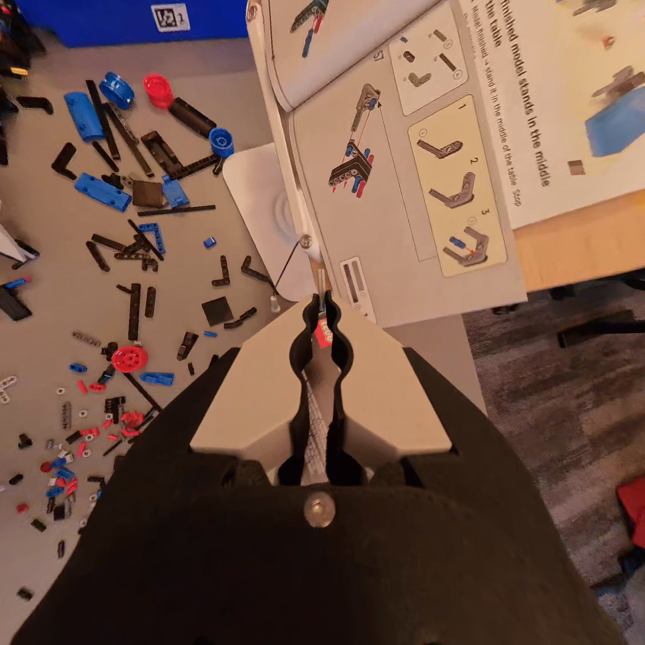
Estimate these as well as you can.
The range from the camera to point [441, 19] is 16.0 centimeters.
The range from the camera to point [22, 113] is 32.6 centimeters.
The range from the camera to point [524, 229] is 15.9 centimeters.
